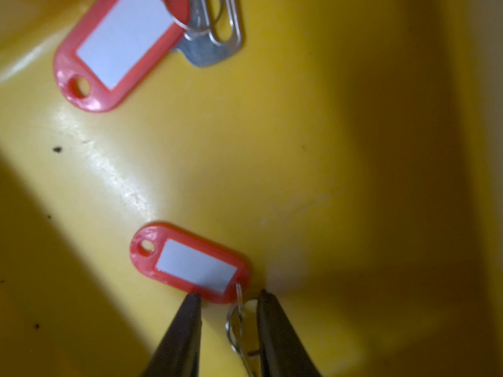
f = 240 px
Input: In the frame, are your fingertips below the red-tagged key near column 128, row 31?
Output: Yes.
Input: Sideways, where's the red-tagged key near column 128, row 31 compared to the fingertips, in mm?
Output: Left: 31 millimetres.
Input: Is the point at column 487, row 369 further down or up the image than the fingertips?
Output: Down.
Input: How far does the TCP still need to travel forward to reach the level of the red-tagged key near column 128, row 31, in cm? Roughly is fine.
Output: 2 centimetres.
